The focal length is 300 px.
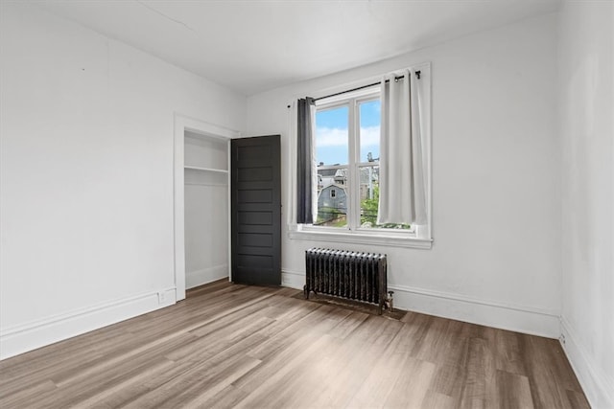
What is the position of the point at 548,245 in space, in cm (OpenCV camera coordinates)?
(215, 37, 263)

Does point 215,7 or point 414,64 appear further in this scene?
point 414,64

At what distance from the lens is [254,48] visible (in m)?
3.24

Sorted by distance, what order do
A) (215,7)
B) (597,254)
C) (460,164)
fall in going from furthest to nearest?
(460,164)
(215,7)
(597,254)

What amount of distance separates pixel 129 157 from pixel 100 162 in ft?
0.97

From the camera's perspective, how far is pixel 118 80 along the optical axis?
10.1 feet

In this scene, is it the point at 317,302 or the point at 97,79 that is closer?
the point at 97,79

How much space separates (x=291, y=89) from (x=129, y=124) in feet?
6.98

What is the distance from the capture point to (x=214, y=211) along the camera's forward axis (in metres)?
4.66

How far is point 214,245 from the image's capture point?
4656 millimetres

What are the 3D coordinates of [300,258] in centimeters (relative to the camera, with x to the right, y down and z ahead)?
(-9, 76, 419)

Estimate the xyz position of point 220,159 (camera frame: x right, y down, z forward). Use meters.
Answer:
(-1.39, -0.72, 4.71)

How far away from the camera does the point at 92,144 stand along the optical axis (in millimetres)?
2877

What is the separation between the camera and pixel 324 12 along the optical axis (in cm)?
263

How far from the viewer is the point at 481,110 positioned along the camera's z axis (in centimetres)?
292

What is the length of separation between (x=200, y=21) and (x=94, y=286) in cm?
274

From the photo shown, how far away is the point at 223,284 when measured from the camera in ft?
14.7

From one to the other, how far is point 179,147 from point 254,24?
1748 mm

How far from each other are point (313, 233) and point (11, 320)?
3.03m

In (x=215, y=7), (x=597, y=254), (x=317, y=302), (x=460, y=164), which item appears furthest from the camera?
(x=317, y=302)

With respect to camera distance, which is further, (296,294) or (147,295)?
(296,294)

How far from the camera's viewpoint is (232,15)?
8.73 ft

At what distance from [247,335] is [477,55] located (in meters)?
3.51
